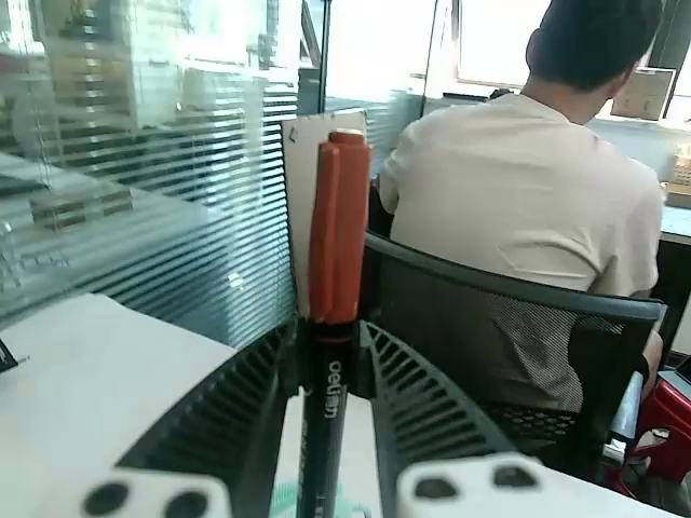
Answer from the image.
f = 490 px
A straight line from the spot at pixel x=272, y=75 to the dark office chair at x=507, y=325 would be 85.4 cm long.
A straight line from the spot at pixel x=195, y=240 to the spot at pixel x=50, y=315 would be 40.9 cm long.
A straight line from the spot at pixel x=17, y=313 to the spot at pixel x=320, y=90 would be 96.8 cm long.
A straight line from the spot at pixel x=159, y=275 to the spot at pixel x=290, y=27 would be 69.9 cm long.
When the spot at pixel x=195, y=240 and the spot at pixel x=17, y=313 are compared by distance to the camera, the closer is the spot at pixel x=17, y=313.
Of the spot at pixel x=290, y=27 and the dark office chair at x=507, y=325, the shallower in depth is the dark office chair at x=507, y=325.
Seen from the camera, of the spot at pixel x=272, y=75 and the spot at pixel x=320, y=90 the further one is the spot at pixel x=320, y=90.
